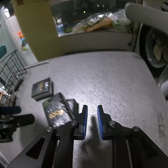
What depth would a depth sensor at the camera report for the cluttered sill at (98, 25), in millimeters?
Answer:
577 millimeters
Estimate the distance from the camera to the tilted packet at (58, 112). (in millimeters)
Answer:
117 millimeters
Quick one: depth of point (41, 37), in millimeters?
Answer:
398 millimeters
what depth is point (63, 25) at
(in millimeters)
Answer:
651 millimeters
What's the distance from my viewpoint to point (113, 125), in millimeters?
Answer:
71 millimeters
Point (43, 109) vs point (54, 125): is the first one nearer the camera? (yes/no)
Answer:
no
